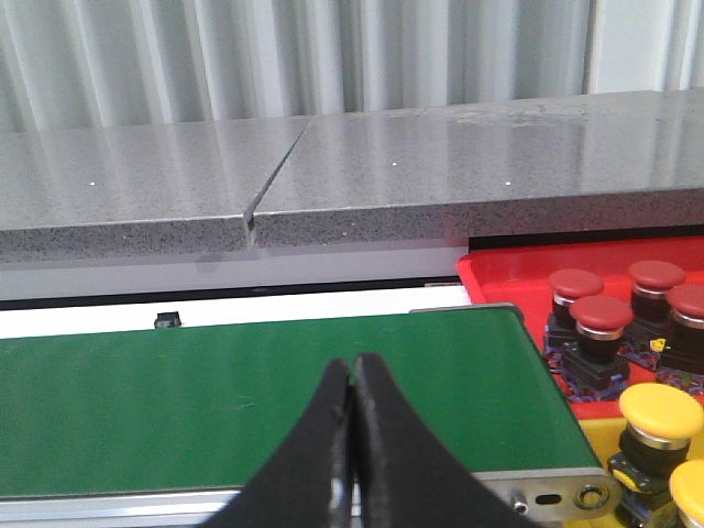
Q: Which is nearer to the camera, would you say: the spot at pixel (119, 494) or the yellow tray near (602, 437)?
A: the spot at pixel (119, 494)
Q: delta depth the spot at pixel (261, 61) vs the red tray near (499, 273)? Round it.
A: approx. 46 cm
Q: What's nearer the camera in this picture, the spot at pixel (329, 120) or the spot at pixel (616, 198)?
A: the spot at pixel (616, 198)
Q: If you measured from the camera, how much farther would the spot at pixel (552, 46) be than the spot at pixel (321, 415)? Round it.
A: approx. 93 cm
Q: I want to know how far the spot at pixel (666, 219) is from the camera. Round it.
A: approx. 52 cm
